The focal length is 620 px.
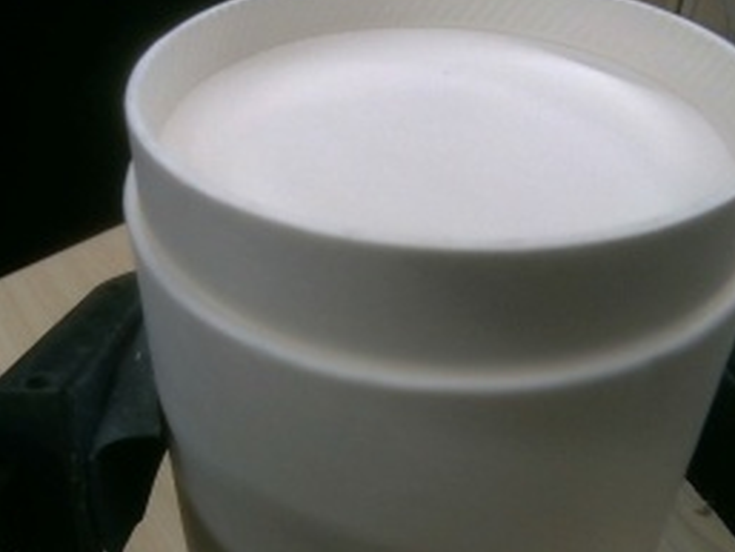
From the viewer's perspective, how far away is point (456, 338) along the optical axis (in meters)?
0.047

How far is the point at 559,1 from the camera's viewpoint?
82 millimetres

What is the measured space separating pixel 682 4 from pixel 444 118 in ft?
5.614

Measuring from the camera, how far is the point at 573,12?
0.266 feet

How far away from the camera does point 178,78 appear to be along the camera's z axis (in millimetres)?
70

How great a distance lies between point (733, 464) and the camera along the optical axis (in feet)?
0.256

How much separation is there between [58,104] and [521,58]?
81.0cm

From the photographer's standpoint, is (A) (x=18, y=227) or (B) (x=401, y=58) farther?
(A) (x=18, y=227)

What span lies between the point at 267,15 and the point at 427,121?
0.086 feet

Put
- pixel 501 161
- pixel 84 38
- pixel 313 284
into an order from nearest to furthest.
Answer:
pixel 313 284 < pixel 501 161 < pixel 84 38

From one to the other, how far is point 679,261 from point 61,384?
0.192 ft

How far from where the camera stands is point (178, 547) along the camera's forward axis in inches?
11.87

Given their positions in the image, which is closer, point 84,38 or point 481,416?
point 481,416

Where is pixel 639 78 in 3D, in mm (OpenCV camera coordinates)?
(34, -24, 77)

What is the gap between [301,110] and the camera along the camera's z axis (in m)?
0.072

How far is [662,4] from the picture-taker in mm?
1518

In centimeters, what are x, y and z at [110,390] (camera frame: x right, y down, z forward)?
(-3.0, 1.3, 7.2)

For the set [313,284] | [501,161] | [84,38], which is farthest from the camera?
[84,38]

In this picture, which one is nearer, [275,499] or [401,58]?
[275,499]

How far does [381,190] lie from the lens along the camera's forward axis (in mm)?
63

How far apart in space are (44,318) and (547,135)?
1.472ft

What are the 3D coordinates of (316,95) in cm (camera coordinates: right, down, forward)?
(-0.6, -2.2, 7.4)

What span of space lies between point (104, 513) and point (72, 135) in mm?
826
